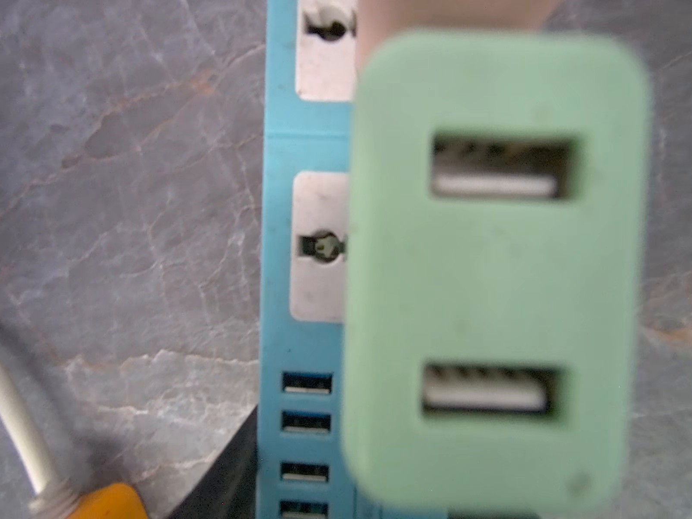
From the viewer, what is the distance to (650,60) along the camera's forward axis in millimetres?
85

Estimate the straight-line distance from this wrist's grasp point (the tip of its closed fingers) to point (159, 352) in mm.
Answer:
81

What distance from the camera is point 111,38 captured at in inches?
4.52

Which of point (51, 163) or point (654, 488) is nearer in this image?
point (654, 488)

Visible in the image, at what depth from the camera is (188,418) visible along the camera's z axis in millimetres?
120

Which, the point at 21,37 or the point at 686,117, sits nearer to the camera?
the point at 686,117

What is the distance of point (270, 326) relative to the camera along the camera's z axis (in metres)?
0.07

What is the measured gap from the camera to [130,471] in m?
0.13

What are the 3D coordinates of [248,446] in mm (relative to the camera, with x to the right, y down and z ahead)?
(-25, 45, 77)

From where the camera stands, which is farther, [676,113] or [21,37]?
[21,37]

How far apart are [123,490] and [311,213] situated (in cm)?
14.2

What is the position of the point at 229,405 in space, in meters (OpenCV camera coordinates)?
(-0.046, 0.053, 0.117)

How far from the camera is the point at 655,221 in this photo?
88 mm

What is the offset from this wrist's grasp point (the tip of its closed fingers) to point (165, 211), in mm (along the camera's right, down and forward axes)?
(-71, -65, 20)

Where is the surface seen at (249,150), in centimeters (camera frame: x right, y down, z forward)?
(-3.6, -3.8, 10.8)

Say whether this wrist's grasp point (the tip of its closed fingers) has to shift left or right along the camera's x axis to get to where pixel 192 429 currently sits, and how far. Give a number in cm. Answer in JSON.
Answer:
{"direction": "left", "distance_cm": 6.2}

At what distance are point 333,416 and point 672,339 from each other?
0.349 feet

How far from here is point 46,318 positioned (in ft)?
0.42

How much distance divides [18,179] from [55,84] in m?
0.04

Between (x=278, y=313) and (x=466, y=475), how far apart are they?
0.05 metres

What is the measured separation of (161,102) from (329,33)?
83mm

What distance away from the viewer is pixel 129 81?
115 mm

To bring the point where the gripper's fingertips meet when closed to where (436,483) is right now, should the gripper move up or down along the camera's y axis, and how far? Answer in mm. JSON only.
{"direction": "up", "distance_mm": 28}

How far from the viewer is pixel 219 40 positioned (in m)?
0.11

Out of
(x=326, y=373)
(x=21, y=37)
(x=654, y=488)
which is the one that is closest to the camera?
(x=326, y=373)

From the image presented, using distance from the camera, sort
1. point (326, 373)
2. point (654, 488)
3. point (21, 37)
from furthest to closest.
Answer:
point (21, 37), point (654, 488), point (326, 373)

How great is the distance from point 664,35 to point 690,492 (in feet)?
0.43
